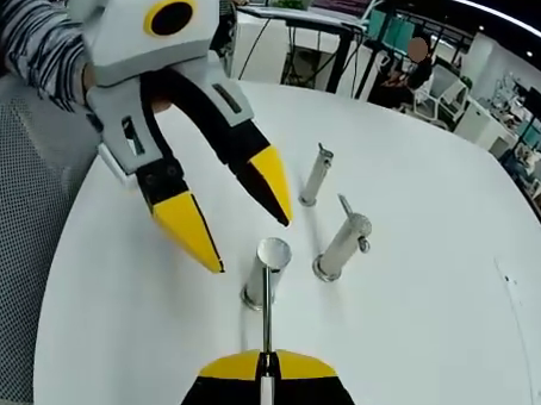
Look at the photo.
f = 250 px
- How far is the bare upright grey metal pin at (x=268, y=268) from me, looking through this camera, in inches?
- 5.2 inches
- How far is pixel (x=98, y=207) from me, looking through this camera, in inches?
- 8.2 inches
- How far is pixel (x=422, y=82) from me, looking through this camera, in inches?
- 69.6 inches
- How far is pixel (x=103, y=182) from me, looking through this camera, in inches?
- 9.2 inches
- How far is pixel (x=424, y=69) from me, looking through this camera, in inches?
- 66.1 inches
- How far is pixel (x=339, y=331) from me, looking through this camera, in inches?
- 6.8 inches
